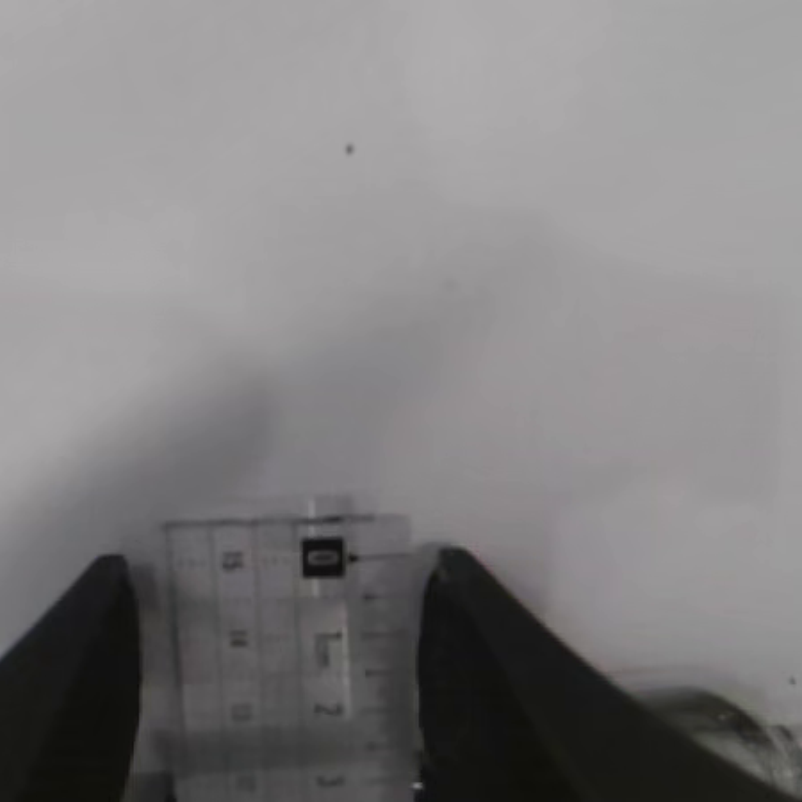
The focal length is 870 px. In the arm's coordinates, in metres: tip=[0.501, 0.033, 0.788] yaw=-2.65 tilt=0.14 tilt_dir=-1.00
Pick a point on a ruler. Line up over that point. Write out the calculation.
Ruler: pixel (293, 622)
Where the gripper would land: (275, 578)
Error right in the image ~ 0.002 m
Error up in the image ~ -0.005 m
Image right, in the arm's axes = (cos(yaw), sin(yaw)) = (cos(-2.65), sin(-2.65)) = (-0.882, -0.472)
Image up, in the arm's axes = (-sin(yaw), cos(yaw)) = (0.472, -0.882)
Move = error right * image right + error up * image up = 0.002 * (-0.882, -0.472) + (-0.005) * (0.472, -0.882) = (-0.004, 0.003) m
Target = tip + move = (0.501, 0.033) + (-0.004, 0.003) = (0.497, 0.036) m
Length of the move = sqrt((-0.004)**2 + 0.003**2) = 0.005 m
Lined up before moving (within 0.02 m)? 0.005 < 0.02, so yes
